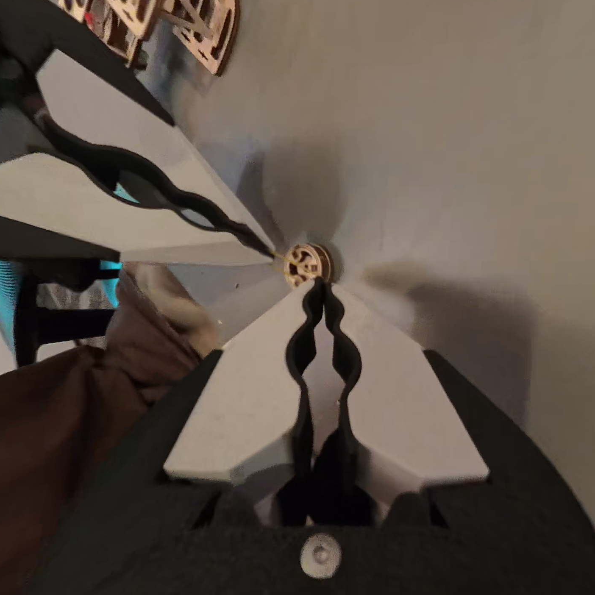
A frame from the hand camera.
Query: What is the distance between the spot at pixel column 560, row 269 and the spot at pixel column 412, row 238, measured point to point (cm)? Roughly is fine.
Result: 6 cm
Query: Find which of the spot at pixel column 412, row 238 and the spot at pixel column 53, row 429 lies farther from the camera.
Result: the spot at pixel column 53, row 429
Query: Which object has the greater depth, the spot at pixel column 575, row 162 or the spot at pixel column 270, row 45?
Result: the spot at pixel column 270, row 45
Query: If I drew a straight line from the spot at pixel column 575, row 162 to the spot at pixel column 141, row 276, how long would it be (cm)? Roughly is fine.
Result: 35 cm
